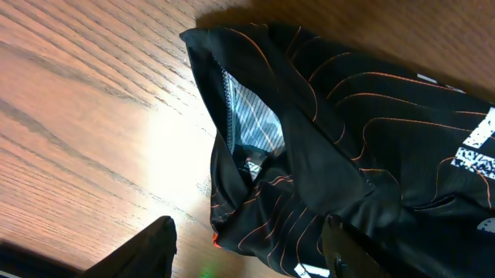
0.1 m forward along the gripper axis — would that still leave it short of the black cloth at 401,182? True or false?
False
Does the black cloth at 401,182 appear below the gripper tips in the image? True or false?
False
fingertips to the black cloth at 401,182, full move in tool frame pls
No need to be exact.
0.10 m to the right, then 0.02 m down, then 0.06 m forward
